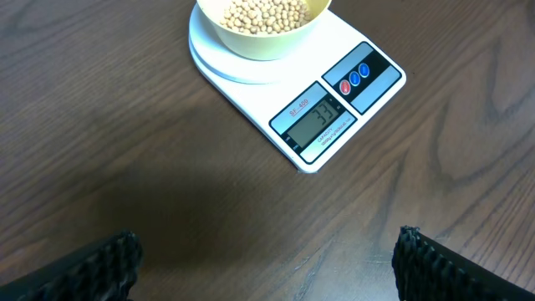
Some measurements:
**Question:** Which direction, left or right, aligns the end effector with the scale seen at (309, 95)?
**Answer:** right

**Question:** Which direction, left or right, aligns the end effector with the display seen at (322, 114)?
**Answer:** right

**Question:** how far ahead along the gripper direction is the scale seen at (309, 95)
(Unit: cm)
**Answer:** 18.5 centimeters

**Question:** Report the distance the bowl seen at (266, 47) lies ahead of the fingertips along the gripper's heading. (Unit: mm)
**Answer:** 168 millimeters

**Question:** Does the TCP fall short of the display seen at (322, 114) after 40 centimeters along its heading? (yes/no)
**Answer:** no

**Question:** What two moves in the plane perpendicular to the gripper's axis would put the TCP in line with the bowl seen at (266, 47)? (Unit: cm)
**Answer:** left 0.2 centimeters and up 5.1 centimeters

